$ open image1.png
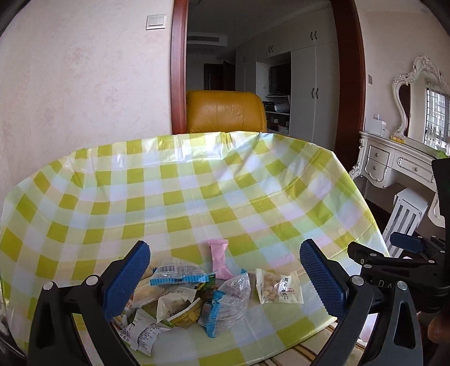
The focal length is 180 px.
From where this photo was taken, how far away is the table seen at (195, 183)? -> Relative to the camera, the table seen at (195, 183) sits at a depth of 0.563 meters.
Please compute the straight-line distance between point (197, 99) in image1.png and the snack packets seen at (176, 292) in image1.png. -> The straight-line distance between point (197, 99) in image1.png and the snack packets seen at (176, 292) in image1.png is 1.453 meters.
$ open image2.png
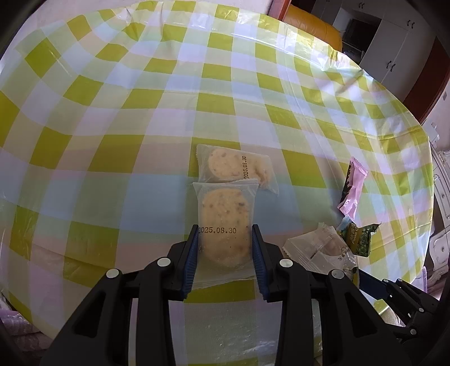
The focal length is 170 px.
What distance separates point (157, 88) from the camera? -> The picture puts point (157, 88) at a depth of 0.234 meters.
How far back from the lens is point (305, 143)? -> The camera's distance to point (305, 143) comes out to 0.238 meters.
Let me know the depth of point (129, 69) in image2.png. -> Relative to the camera, point (129, 69) in image2.png sits at a depth of 0.226 meters.
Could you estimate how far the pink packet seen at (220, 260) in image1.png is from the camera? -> The pink packet seen at (220, 260) in image1.png is at a depth of 0.291 meters.
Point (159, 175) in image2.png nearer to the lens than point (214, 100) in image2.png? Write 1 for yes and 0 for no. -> 1
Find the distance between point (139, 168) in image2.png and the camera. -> The depth at point (139, 168) in image2.png is 0.158 meters.
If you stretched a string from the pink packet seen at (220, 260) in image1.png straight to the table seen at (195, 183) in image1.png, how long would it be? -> The direct distance between the pink packet seen at (220, 260) in image1.png and the table seen at (195, 183) in image1.png works out to 0.313 meters.
